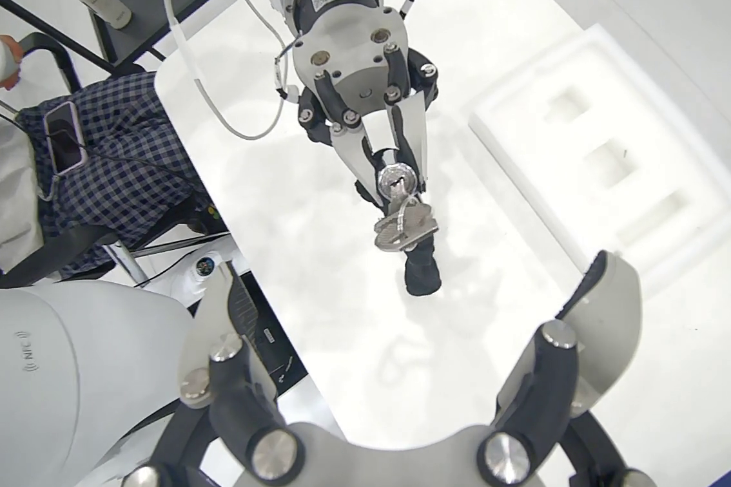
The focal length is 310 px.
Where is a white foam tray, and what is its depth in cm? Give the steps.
Location: (611, 165)
Edge pixels: (540, 216), (679, 111)
Size in the image = sqrt((679 - 540)^2 + (216 - 111)^2) = 174 px
True size ≈ 21.3 cm
Distance = focal length * true size / size in the image = 310 * 21.3 / 174 = 37.9 cm
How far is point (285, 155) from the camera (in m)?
0.47
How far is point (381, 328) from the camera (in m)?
0.43
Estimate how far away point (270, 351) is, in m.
0.76
